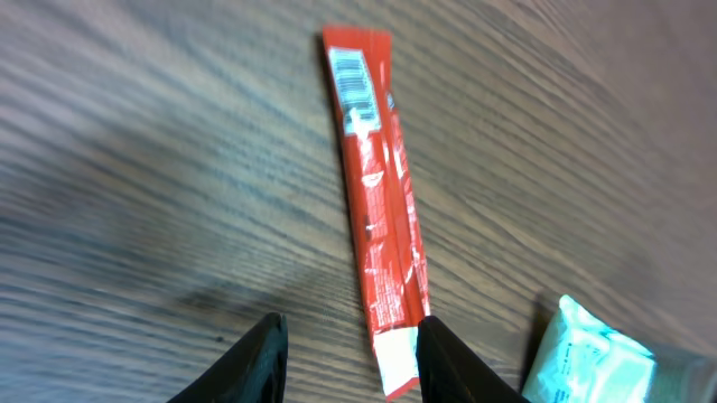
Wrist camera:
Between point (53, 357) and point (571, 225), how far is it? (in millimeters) 259 mm.
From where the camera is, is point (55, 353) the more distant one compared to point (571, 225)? No.
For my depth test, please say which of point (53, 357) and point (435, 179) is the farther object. Point (435, 179).
